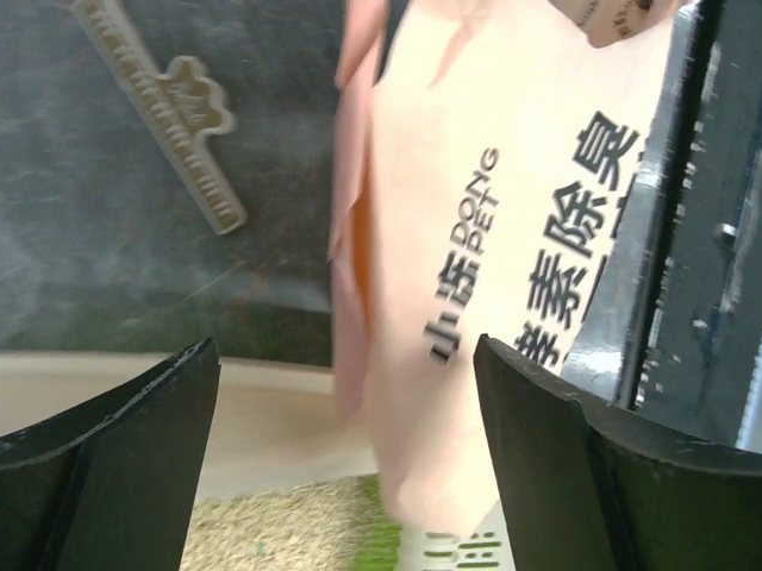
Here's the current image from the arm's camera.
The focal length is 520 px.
- If you push the litter box at column 19, row 393 toward the centre of the photo, on which side of it are you, right or left?
- Left.
- Which direction, right or left, would a camera pan that heads toward the toothed beige strip at column 180, row 113?
- Left.
